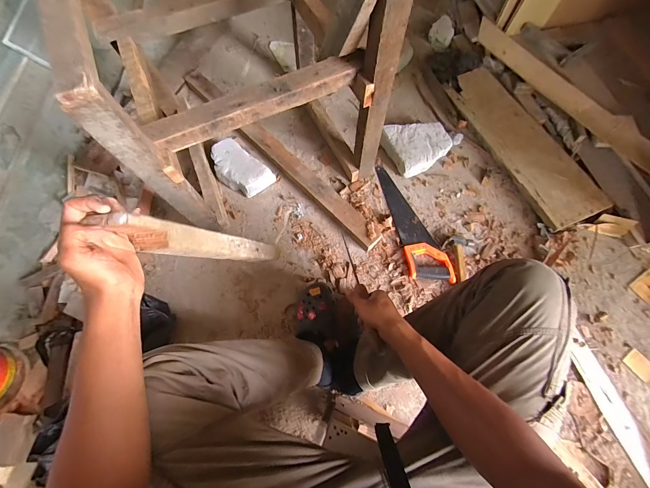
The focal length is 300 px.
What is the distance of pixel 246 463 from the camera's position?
36.1 cm

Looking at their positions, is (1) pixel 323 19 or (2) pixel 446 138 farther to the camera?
(2) pixel 446 138

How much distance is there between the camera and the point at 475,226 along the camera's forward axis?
2.997 ft

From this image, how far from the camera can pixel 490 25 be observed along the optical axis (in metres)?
1.101

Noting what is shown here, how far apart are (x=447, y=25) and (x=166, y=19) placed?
1004 mm

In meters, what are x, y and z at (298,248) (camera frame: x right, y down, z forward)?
(-0.081, 0.012, 0.899)

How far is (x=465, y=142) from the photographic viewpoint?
102.3 centimetres

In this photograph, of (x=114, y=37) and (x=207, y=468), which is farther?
(x=114, y=37)

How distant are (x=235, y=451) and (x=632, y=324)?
1020mm

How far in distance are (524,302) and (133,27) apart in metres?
1.022

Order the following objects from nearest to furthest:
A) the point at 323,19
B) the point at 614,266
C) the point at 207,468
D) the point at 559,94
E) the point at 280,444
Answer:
the point at 207,468 → the point at 280,444 → the point at 323,19 → the point at 614,266 → the point at 559,94

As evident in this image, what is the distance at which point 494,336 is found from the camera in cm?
43.7

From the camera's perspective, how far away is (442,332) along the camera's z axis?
0.538m

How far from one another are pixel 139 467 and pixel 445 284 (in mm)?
775

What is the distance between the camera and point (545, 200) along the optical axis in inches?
34.67

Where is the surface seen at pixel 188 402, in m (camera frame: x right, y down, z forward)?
(-0.168, 0.194, 0.364)

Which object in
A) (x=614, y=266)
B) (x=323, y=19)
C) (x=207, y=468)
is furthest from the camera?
(x=614, y=266)

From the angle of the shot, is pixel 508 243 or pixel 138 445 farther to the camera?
pixel 508 243

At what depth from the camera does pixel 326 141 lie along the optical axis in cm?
102.7

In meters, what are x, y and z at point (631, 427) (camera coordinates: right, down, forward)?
(0.729, 0.436, 0.702)

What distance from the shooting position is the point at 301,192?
3.176 ft

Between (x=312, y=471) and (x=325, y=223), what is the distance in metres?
0.655

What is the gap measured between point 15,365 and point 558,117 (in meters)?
1.762
